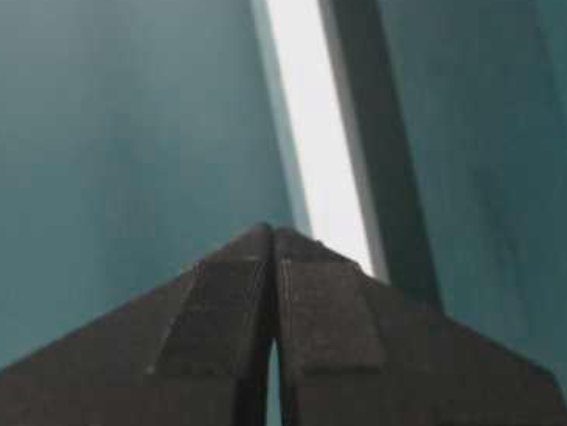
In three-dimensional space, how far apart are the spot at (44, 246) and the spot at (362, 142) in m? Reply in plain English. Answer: It's about 0.116m.
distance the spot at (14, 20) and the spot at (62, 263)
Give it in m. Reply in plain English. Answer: It comes to 0.090m.
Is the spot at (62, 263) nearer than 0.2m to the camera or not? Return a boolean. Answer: False
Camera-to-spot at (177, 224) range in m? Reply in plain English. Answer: Roughly 0.345m from the viewpoint.
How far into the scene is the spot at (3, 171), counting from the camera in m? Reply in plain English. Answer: About 0.354m.
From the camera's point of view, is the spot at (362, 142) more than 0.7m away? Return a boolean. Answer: False
